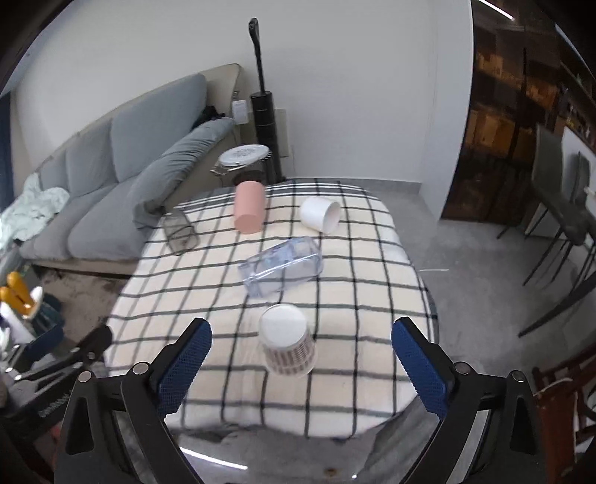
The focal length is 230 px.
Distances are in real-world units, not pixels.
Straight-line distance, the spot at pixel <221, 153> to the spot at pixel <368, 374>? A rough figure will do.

approximately 39 inches

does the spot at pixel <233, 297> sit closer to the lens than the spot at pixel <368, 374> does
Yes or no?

no

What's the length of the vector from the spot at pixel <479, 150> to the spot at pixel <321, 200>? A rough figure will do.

approximately 50 inches

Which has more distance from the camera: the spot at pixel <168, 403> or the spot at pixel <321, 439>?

the spot at pixel <321, 439>

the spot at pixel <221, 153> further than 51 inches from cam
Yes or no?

no

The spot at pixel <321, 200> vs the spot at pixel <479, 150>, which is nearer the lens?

the spot at pixel <321, 200>

